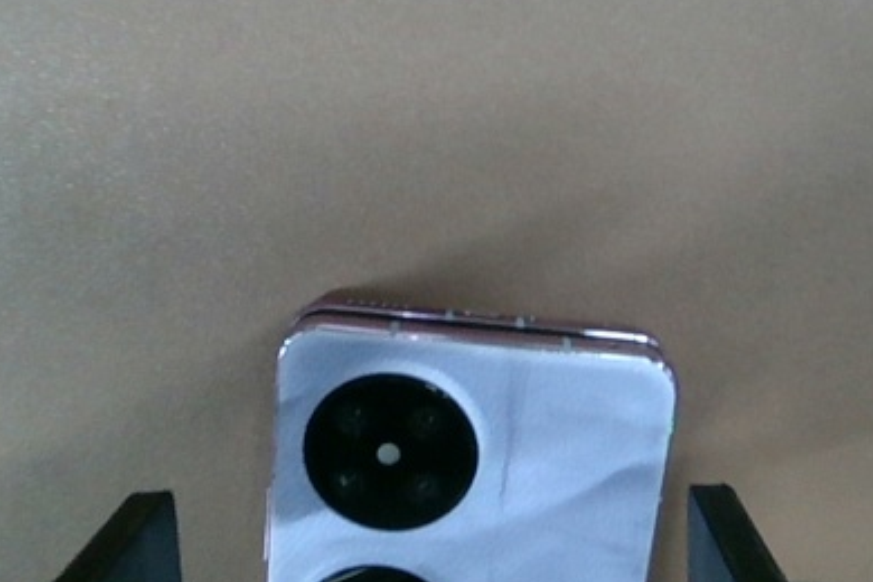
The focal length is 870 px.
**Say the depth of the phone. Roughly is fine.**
The phone sits about 15 cm away.

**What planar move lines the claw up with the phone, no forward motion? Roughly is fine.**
Correction is 1 cm to the right and 1 cm up.

